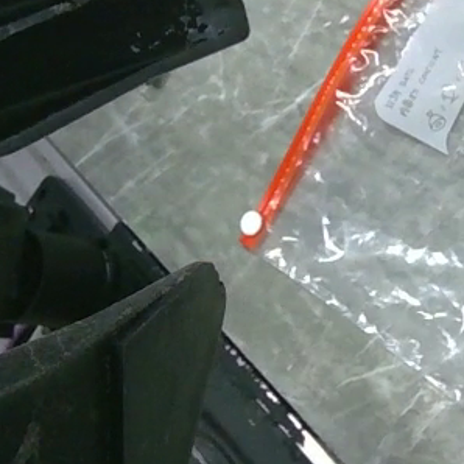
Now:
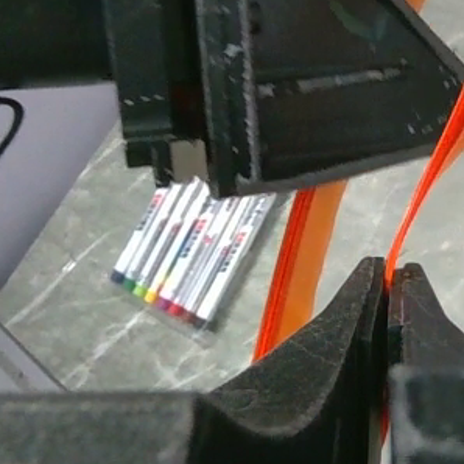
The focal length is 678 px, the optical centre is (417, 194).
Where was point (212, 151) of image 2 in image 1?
moved
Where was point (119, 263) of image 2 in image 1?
hidden
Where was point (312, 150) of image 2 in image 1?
moved
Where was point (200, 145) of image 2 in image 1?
moved
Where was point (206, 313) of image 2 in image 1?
hidden
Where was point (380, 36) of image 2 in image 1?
moved
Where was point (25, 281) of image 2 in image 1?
hidden
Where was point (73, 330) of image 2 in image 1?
hidden
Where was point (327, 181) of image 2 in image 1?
moved
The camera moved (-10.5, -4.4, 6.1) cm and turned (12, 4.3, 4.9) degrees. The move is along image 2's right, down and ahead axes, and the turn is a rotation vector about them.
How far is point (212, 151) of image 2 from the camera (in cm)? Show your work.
Same point in image 1: it moved, so can't triangulate
Estimated depth ≈ 14.4 cm
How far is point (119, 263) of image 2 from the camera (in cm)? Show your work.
Same point in image 1: hidden, so can't triangulate
Estimated depth ≈ 47.1 cm
